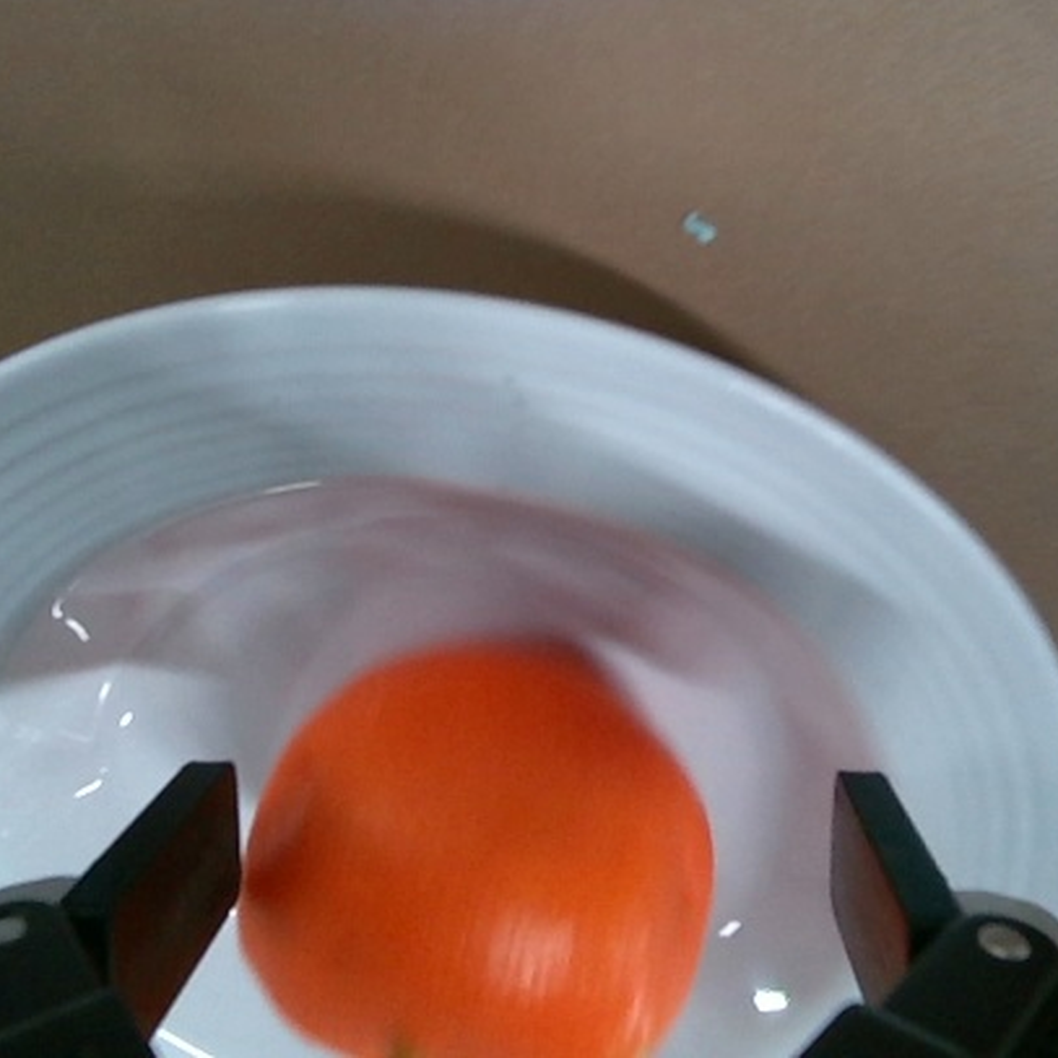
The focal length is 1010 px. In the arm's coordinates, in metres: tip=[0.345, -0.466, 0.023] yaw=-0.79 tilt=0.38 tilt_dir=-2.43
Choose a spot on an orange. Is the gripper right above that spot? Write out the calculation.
Orange: pixel (477, 853)
Going straight down, the gripper lands at: (537, 826)
Error right in the image: about -0.005 m
Error up in the image: about 0.018 m (measured in the arm's xy plane; from this camera angle, the point appears below the landing spot)
Image right, in the arm's axes = (cos(yaw), sin(yaw)) = (cos(-0.79), sin(-0.79)) = (0.704, -0.710)
Image up, in the arm's axes = (-sin(yaw), cos(yaw)) = (0.710, 0.704)
Move = error right * image right + error up * image up = -0.005 * (0.704, -0.710) + 0.018 * (0.710, 0.704) = (0.009, 0.016) m
Target = tip + move = (0.345, -0.466) + (0.009, 0.016) = (0.354, -0.450) m
Length of the move = sqrt(0.009^2 + 0.016^2) = 0.018 m
Lined up (within 0.02 m)? 0.018 < 0.02, so yes
